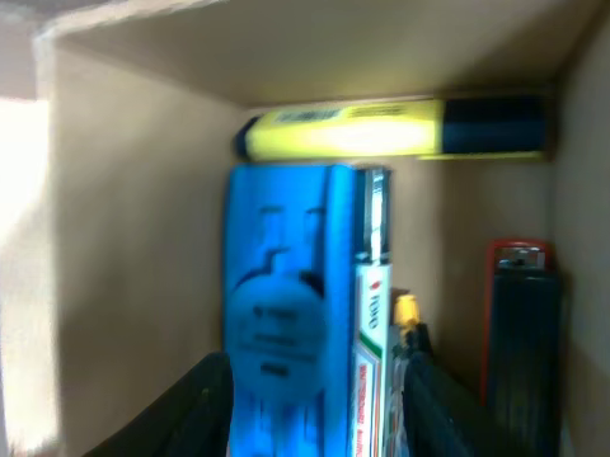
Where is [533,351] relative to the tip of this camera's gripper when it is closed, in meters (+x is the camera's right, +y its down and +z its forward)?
(0.066, 0.002, 0.025)

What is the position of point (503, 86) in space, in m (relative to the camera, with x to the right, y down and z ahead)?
(0.072, -0.051, 0.146)

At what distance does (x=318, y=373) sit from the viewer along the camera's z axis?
16.3cm

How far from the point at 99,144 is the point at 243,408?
12.5 cm

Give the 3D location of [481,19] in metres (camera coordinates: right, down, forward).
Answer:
(0.041, -0.049, 0.094)

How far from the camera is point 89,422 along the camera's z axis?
0.126 metres

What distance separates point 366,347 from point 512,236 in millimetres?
70

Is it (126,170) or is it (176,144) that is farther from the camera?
(176,144)

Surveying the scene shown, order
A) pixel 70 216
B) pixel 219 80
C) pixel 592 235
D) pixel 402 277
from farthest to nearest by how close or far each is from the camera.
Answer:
pixel 402 277, pixel 219 80, pixel 70 216, pixel 592 235

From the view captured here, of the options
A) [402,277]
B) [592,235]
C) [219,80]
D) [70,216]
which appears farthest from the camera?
[402,277]

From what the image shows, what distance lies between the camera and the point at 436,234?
0.165m

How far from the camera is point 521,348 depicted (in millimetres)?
121

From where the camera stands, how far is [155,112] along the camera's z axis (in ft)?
0.473

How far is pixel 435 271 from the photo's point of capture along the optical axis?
0.166 m

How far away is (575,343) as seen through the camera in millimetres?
111

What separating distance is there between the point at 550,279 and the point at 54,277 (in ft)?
0.458

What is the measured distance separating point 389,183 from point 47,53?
0.390 feet

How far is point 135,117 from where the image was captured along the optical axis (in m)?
0.136

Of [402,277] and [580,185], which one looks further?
[402,277]

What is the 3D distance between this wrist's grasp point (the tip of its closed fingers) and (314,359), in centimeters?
7.1

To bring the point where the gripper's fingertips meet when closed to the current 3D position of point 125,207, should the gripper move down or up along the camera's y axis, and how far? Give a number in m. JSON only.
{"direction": "up", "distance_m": 0.041}

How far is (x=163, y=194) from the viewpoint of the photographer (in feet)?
0.494

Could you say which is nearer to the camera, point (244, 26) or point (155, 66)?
point (244, 26)

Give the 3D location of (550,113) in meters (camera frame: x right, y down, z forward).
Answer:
(0.084, -0.039, 0.139)

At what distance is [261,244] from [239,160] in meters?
0.040

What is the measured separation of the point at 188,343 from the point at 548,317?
12.8 cm

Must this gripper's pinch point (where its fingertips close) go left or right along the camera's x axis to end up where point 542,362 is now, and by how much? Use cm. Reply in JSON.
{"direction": "right", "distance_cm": 6.9}
